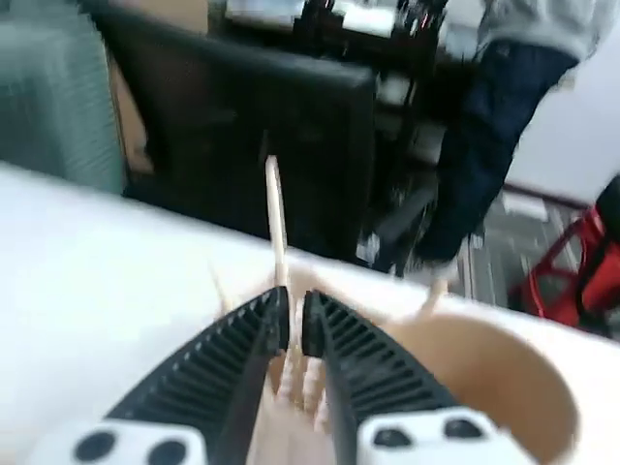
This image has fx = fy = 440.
Prompt: Which is further off, the spot at pixel [120, 140] or the spot at pixel [223, 172]? Answer in a sentence.
Response: The farther one is the spot at pixel [120, 140].

Prompt: Determine whether the spot at pixel [134, 256] or the spot at pixel [583, 195] is closer to the camera. Tell me briefly.
Response: Going with the spot at pixel [134, 256].

Prompt: How far into the scene is the spot at pixel [232, 257], counting from the camera? Answer in a sentence.
Response: Its depth is about 50 cm.

